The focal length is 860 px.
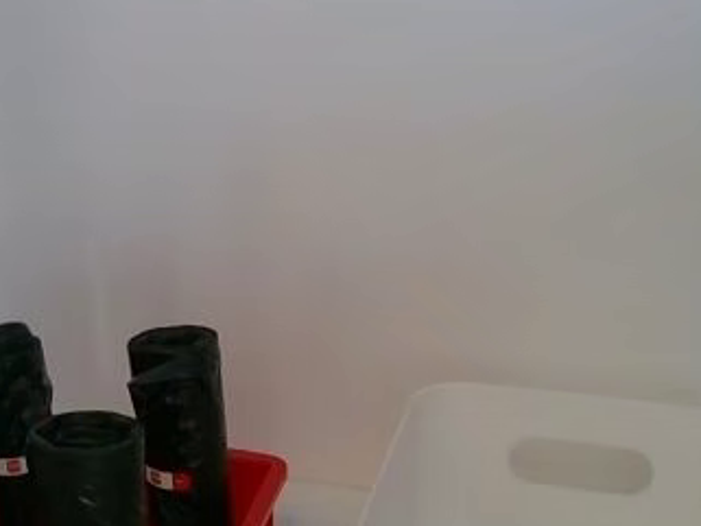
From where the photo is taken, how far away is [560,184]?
52.4 centimetres

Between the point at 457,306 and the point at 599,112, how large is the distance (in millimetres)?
142

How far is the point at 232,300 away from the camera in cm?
58.6

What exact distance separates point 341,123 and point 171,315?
0.181 meters

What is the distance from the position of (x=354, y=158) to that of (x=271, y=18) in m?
0.097

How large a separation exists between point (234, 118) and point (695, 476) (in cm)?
34.4

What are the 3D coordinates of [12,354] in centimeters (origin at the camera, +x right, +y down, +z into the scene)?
(-17.7, 4.8, 43.3)

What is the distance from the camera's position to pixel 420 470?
49.3 centimetres

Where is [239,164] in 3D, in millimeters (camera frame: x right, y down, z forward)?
(-73, -63, 559)

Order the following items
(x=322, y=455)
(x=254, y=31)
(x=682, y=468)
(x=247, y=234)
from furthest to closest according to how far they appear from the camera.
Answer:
(x=322, y=455) → (x=247, y=234) → (x=254, y=31) → (x=682, y=468)

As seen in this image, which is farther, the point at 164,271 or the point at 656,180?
the point at 164,271

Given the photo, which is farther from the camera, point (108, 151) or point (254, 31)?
point (108, 151)

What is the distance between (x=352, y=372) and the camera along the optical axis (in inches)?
23.04

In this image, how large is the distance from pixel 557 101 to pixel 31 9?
1.098 feet

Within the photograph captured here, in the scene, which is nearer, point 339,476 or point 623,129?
point 623,129

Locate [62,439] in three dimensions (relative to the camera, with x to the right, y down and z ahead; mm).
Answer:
(-117, 72, 337)

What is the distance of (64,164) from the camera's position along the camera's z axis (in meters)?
0.583

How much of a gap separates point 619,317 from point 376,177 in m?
0.170

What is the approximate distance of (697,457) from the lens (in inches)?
19.01

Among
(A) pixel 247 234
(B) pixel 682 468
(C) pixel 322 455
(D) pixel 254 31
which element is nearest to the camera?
(B) pixel 682 468

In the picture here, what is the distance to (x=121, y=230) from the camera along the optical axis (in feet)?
1.929

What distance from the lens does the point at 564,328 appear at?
548 mm

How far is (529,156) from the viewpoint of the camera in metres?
0.523
